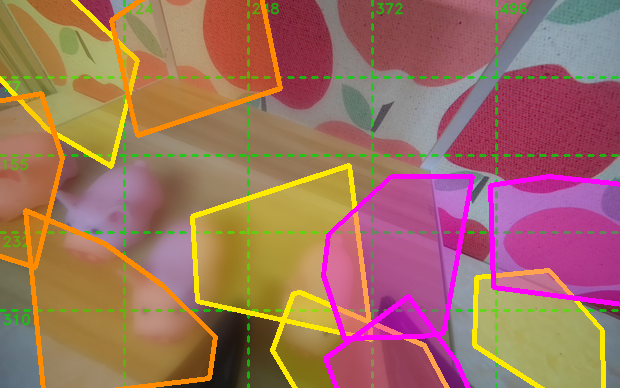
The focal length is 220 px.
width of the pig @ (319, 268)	3 cm.
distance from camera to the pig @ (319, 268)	10 cm.
